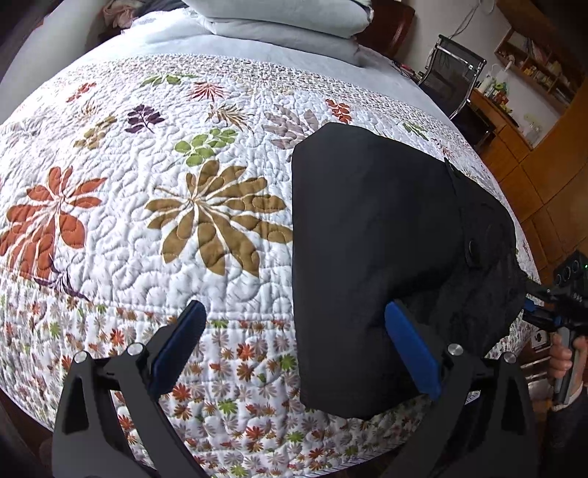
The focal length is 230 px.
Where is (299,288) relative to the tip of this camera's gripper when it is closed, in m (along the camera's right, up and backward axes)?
(0.003, -0.001, -0.034)

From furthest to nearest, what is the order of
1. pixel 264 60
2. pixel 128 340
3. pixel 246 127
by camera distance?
1. pixel 264 60
2. pixel 246 127
3. pixel 128 340

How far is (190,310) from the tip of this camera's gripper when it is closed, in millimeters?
61

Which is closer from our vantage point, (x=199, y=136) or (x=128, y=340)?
(x=128, y=340)

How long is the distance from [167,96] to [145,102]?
45mm

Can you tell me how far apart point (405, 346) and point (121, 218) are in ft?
0.748

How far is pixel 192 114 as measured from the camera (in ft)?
0.936

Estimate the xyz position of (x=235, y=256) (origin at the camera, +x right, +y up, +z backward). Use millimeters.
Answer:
(-49, -13, -179)

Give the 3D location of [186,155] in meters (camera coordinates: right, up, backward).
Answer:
(-0.125, 0.099, -0.224)

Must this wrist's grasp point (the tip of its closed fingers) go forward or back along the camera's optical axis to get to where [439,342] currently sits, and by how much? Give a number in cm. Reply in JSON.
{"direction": "back", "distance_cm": 6.2}

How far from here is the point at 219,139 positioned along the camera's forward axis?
25.8 cm

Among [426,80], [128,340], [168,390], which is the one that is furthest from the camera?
[426,80]

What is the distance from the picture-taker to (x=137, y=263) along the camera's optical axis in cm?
14.5

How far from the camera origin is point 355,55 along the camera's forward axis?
2.196ft

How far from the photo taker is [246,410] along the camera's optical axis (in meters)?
0.125

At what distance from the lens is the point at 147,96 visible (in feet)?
0.950

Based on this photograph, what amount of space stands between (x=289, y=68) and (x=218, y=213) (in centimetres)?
57.3

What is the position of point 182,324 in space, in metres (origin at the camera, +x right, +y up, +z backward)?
(-0.051, -0.038, -0.087)

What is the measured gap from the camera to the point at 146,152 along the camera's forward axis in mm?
209

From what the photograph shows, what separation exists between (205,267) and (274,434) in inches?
5.61

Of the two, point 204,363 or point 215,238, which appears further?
point 215,238

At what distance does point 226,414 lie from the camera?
0.391 feet

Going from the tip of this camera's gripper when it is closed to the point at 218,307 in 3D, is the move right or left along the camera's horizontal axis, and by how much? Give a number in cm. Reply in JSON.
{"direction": "left", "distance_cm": 5.7}

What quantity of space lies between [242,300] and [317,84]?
0.579 meters

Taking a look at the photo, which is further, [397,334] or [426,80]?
[426,80]

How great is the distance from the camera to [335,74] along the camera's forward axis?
582 millimetres

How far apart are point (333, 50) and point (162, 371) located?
101.9 cm
